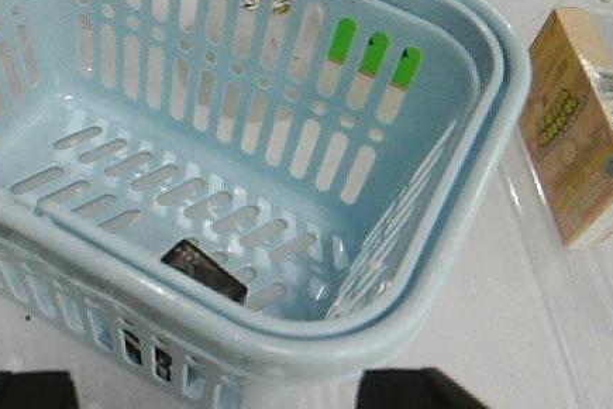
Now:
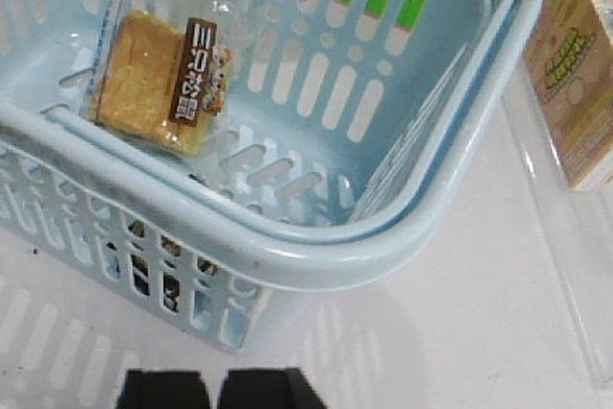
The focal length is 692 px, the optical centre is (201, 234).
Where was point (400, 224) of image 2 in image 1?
[392, 318]
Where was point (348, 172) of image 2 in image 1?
[342, 233]
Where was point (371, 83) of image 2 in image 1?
[363, 149]
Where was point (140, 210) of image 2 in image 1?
[129, 303]
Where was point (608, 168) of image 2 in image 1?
[601, 229]
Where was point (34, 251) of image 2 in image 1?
[26, 318]
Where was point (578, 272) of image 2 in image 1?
[575, 334]
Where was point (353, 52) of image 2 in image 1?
[344, 119]
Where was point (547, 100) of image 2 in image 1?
[540, 158]
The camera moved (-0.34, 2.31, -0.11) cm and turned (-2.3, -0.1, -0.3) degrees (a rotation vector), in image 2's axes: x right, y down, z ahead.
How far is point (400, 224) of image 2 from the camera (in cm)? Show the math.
In image 1: (392, 318)
Lens distortion: small
Corrected for the turn = (392, 318) rotated by (2.3, 0.1, 0.3) degrees = (392, 291)
Parallax in y = 291 - 224 = 67 px
Pixels from centre = 291 - 234 = 57 px
Depth = (focal length × move down - pixels from centre × move ahead) / parallax = (692 × 2.31 - 57 × (-0.11)) / 67 = (1598.52 - (-6.27)) / 67 = 1604.79 / 67 = 24.0 cm
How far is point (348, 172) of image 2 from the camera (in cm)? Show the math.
In image 1: (342, 233)
Lens distortion: small
Corrected for the turn = (342, 233) rotated by (2.3, 0.1, 0.3) degrees = (343, 206)
Parallax in y = 206 - 172 = 34 px
Pixels from centre = 206 - 234 = -28 px
Depth = (focal length × move down - pixels from centre × move ahead) / parallax = (692 × 2.31 - (-28) × (-0.11)) / 34 = (1598.52 - 3.08) / 34 = 1595.44 / 34 = 46.9 cm
